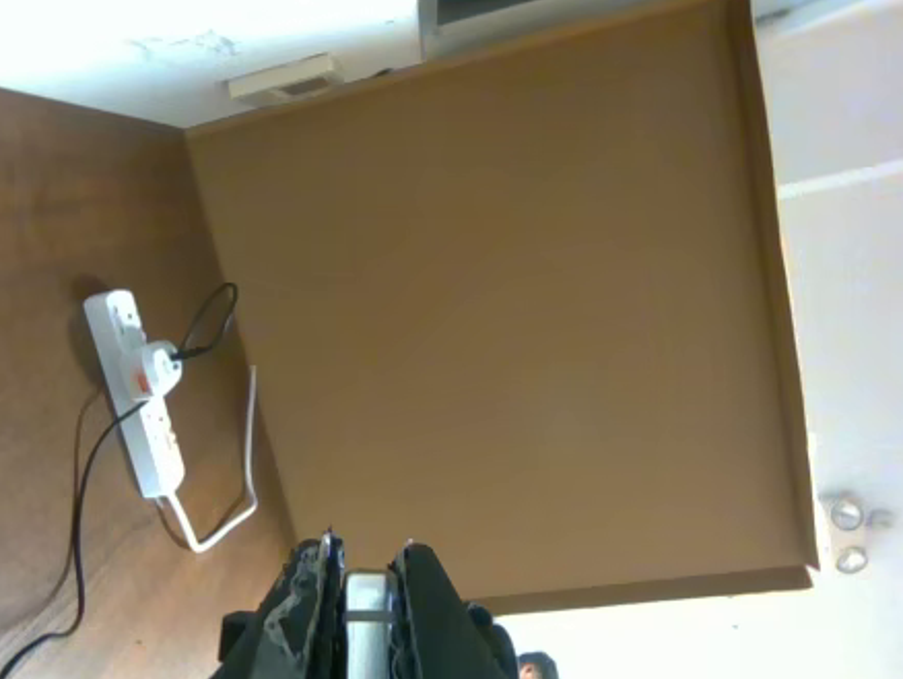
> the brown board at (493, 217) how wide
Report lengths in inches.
30.4 inches
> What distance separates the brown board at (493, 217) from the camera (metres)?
0.958 metres
